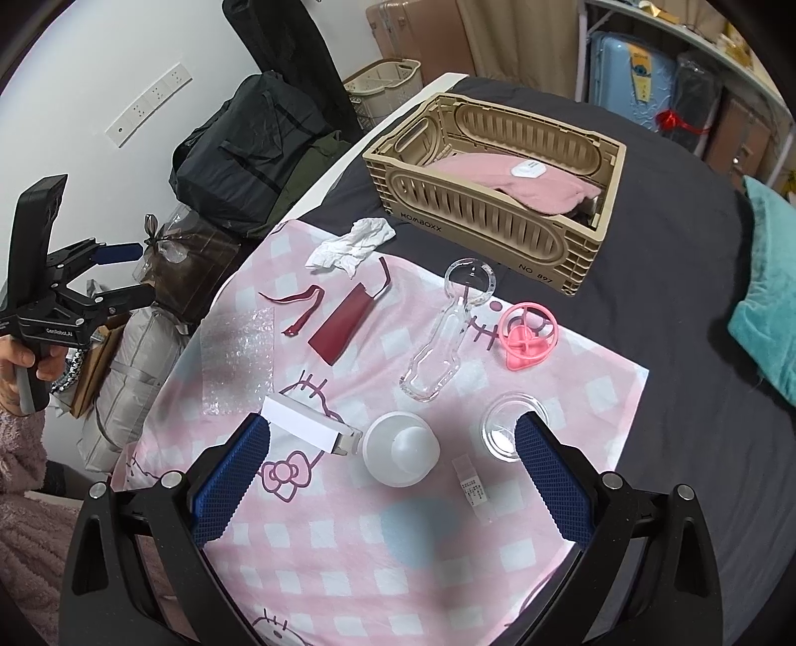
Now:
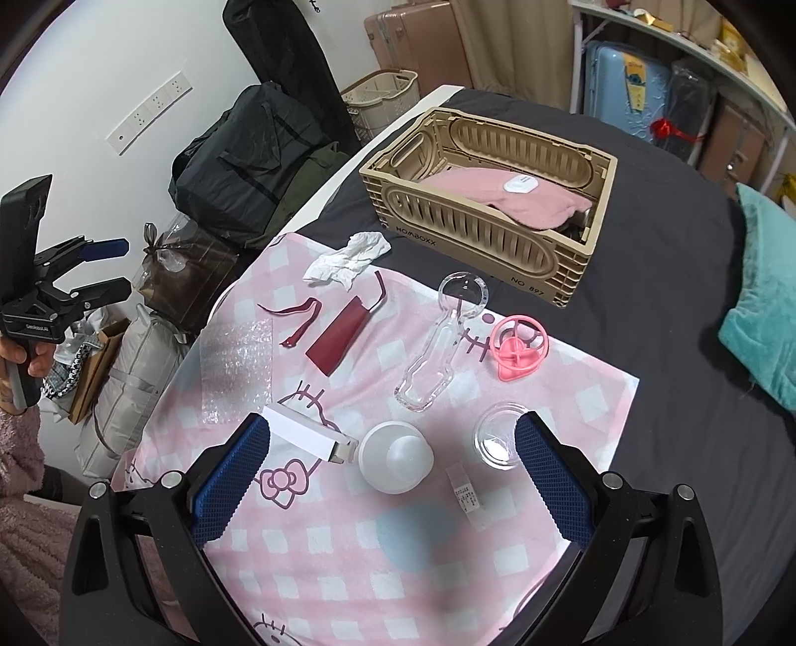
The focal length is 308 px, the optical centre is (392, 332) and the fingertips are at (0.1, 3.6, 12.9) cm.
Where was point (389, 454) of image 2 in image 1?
[394, 446]
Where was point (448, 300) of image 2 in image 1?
[455, 287]
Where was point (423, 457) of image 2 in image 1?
[428, 449]
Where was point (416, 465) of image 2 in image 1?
[422, 458]
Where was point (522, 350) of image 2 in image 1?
[530, 339]
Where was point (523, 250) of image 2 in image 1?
[532, 236]
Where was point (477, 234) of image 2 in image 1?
[485, 220]
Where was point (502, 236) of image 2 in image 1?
[510, 221]
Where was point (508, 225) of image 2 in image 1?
[517, 210]
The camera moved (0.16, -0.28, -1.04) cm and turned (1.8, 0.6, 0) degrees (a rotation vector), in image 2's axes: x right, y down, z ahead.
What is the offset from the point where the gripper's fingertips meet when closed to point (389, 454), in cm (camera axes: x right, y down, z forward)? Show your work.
Same point in image 1: (394, 446)
Lens distortion: small
Corrected for the turn = (394, 446) rotated by (-1.8, -0.6, 0) degrees = (391, 457)
Disparity in y = 457 − 454 = 3 px, too small to triangulate
Estimated depth ≈ 27.6 cm
Right of the camera ≈ -0.2 cm
Down from the camera ≈ 11.6 cm
Offset = (right, down, depth) − fingertips = (-0.2, 11.6, 27.6) − (0.1, 3.6, 12.9) = (-0.3, 8.0, 14.7) cm
Would the fingertips close on that exact spot? no
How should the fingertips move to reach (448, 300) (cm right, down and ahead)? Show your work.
Same point in image 1: (455, 287)
Lens distortion: small
Corrected for the turn = (455, 287) rotated by (-1.8, -0.6, 0) degrees = (451, 297)
Disparity in x = 451 − 448 = 3 px, too small to triangulate
Estimated depth ≈ 37.4 cm
Right of the camera ≈ 7.0 cm
Down from the camera ≈ -4.0 cm
Offset = (right, down, depth) − fingertips = (7.0, -4.0, 37.4) − (0.1, 3.6, 12.9) = (6.9, -7.6, 24.5) cm
Would the fingertips close on that exact spot? no
